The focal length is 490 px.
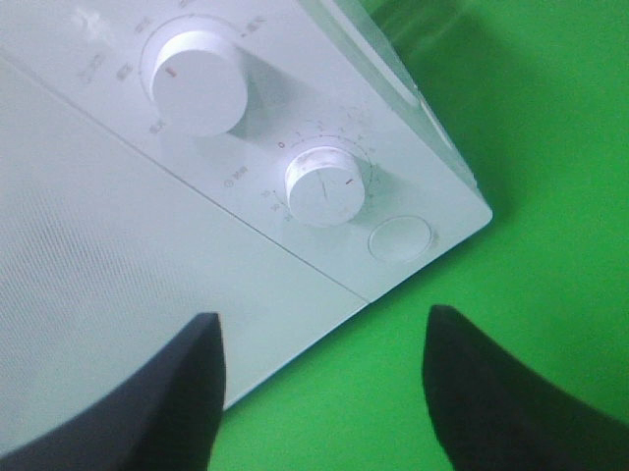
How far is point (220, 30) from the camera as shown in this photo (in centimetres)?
19.3

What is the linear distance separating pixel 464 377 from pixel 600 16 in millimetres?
334

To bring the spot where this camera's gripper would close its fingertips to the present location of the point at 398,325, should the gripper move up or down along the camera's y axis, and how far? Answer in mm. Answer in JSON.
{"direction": "down", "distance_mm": 34}

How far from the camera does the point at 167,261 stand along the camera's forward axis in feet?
0.875

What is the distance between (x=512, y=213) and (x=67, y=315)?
0.260 meters

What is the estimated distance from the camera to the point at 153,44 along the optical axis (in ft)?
0.636

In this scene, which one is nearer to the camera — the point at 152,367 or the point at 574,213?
the point at 152,367

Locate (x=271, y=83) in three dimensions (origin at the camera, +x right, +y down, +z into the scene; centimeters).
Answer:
(-1.8, -5.6, 20.8)

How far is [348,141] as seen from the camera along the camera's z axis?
230 millimetres

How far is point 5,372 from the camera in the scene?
1.011 ft

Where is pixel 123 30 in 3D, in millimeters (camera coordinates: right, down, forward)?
(-73, -71, 190)

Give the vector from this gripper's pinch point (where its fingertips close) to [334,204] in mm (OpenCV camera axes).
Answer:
(9, -37, 110)

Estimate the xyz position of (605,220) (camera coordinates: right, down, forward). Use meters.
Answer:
(0.142, 0.002, 0.242)

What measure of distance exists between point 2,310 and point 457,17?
432mm

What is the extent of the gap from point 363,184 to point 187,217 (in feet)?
0.299

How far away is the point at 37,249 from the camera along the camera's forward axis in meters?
0.251

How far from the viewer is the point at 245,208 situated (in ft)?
0.815

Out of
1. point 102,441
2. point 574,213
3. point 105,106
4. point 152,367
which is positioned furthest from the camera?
point 574,213

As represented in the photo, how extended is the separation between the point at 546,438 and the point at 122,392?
64 millimetres

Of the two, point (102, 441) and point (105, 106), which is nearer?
point (102, 441)

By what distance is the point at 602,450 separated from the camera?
2.62 inches

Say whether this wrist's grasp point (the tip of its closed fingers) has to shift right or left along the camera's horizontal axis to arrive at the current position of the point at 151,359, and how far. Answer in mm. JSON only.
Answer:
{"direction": "left", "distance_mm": 29}

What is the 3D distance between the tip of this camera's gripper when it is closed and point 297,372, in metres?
0.230

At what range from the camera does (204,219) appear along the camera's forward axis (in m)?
0.251

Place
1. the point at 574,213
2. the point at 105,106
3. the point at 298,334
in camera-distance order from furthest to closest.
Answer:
the point at 298,334 > the point at 574,213 > the point at 105,106

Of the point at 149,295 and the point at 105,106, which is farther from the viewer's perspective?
the point at 149,295

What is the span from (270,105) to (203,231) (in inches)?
3.14
